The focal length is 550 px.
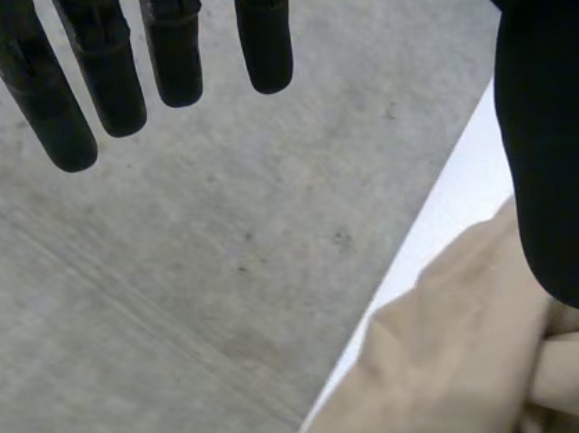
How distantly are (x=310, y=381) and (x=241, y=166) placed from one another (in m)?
0.258

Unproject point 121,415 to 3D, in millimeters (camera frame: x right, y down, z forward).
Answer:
(-161, 191, 502)

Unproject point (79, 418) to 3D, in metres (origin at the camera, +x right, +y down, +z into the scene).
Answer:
(-0.195, 0.188, 0.485)

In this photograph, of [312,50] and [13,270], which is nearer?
[13,270]

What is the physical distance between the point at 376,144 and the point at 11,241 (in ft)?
1.507

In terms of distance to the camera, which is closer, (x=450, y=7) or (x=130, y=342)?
(x=130, y=342)

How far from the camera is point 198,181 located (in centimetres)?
60.9

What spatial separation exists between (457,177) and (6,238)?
1.771 ft

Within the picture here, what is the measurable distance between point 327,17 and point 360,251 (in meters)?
0.328

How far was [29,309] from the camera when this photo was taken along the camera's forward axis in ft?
1.631

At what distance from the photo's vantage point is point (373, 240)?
0.692 meters

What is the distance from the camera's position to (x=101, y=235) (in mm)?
545

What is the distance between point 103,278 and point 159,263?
60mm

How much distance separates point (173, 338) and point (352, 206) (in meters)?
0.281

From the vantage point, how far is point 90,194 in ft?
1.813

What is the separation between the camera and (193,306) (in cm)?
56.5

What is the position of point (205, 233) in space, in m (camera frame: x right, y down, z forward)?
(-0.092, 0.019, 0.595)

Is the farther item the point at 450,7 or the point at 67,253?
the point at 450,7

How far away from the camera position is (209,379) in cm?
54.9

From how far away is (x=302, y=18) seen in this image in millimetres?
744

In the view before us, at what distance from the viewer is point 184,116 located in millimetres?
624
